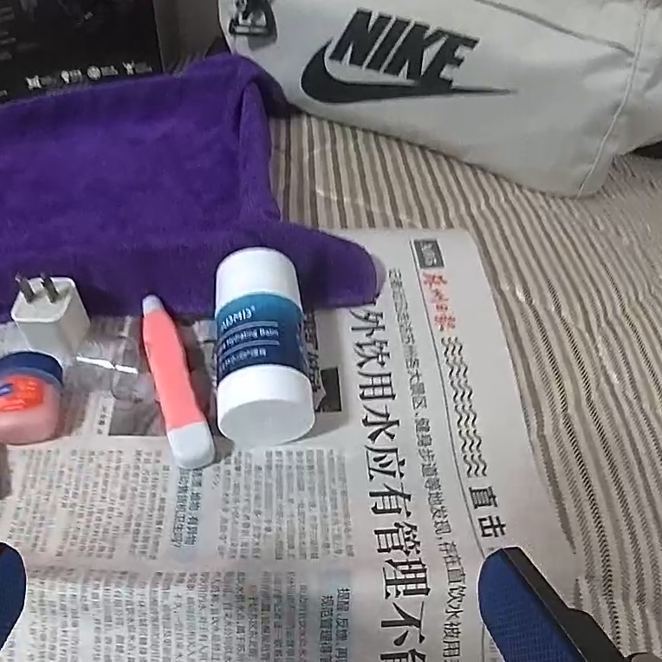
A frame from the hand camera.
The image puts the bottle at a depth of 0.195 m.
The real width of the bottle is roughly 0.034 m.
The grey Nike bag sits 0.251 m from the camera.
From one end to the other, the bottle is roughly 0.083 m.
